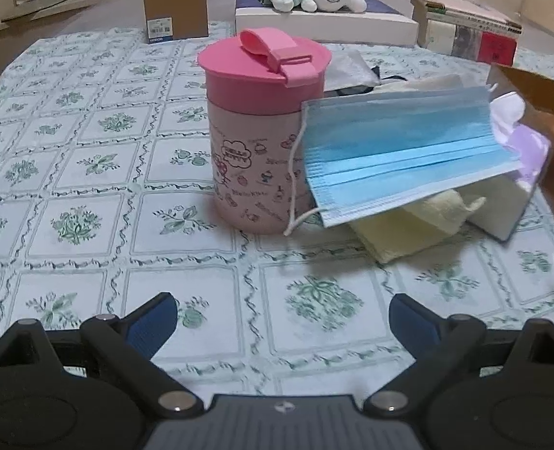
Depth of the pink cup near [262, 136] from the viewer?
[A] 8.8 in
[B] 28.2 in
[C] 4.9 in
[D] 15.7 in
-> A
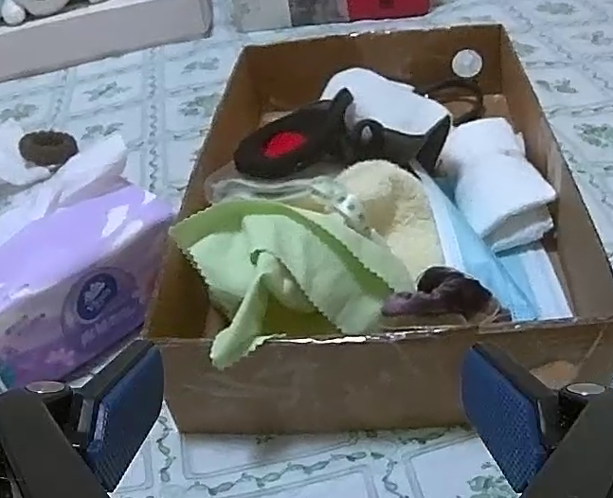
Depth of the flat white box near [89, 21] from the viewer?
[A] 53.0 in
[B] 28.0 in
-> B
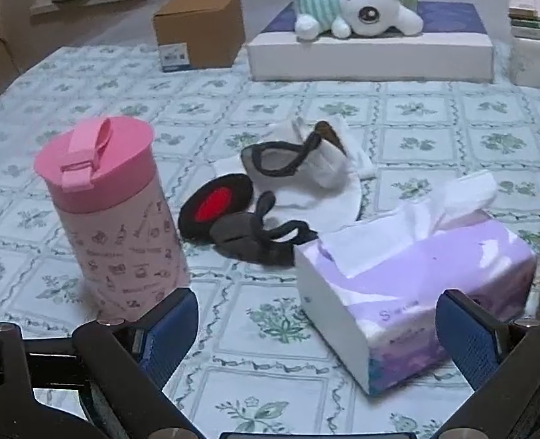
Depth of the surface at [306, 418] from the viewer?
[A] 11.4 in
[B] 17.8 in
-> A
